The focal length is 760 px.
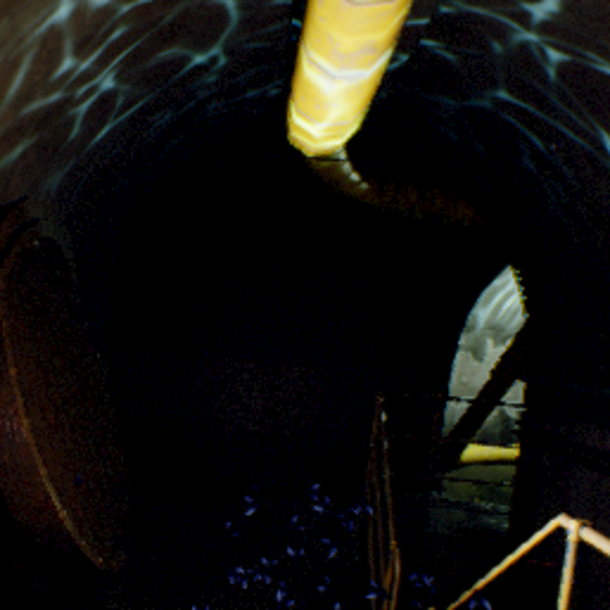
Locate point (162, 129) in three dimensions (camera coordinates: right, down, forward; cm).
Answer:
(-126, -149, 654)

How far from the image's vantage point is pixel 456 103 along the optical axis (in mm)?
6446

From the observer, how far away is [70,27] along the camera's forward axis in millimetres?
3966

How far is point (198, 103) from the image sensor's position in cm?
642

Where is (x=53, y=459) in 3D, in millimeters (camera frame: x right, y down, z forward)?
(-1632, 996, 4618)

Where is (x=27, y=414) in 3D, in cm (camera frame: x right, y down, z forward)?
(-176, 69, 452)

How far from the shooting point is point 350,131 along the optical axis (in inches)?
175

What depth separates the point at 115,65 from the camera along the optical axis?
477cm

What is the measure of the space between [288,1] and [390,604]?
14.3 ft

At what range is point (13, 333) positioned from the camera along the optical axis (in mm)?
4602

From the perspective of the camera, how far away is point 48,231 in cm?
535

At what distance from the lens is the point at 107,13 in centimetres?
413

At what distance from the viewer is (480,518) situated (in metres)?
8.75
